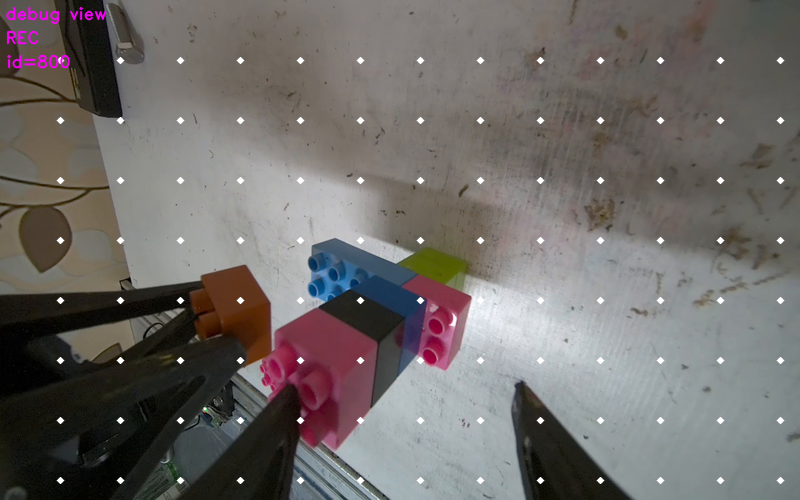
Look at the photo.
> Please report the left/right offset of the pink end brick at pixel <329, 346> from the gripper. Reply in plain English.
1 in to the left, roughly.
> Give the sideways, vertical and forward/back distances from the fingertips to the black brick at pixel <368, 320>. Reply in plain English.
1 in to the left, 0 in up and 1 in forward in the gripper frame.
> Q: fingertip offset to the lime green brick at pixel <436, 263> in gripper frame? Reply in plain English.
1 in to the right, 0 in up and 3 in forward to reach the lime green brick at pixel <436, 263>.
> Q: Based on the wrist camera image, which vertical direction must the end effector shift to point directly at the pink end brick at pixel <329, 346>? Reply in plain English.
Nudge it up.
